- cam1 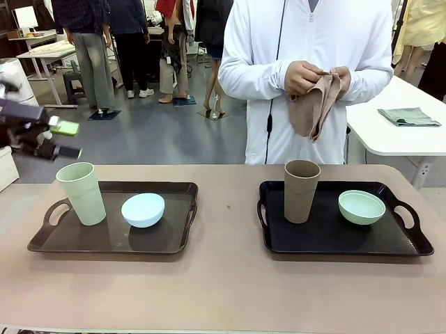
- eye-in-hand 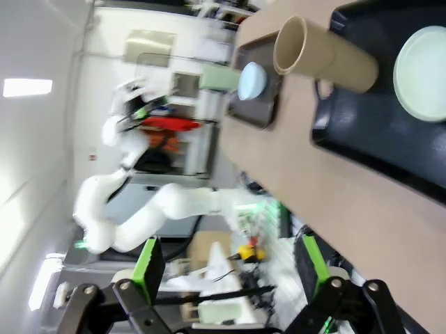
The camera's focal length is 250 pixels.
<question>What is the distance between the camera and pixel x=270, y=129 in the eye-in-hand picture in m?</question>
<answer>The depth is 0.705 metres.</answer>
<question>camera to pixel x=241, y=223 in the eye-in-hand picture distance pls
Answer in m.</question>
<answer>The depth is 1.022 metres.</answer>
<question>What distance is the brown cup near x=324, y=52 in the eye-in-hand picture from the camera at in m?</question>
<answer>Estimated at 0.287 metres.</answer>
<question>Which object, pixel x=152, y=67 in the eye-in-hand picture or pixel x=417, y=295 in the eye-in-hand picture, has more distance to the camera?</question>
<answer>Looks like pixel x=152, y=67 in the eye-in-hand picture.</answer>
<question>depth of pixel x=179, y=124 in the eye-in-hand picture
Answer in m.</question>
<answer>Roughly 4.210 metres.</answer>
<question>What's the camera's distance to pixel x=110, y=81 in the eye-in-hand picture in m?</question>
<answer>That's 3.696 metres.</answer>
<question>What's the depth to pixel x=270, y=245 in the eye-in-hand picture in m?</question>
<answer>0.918 metres or so.</answer>
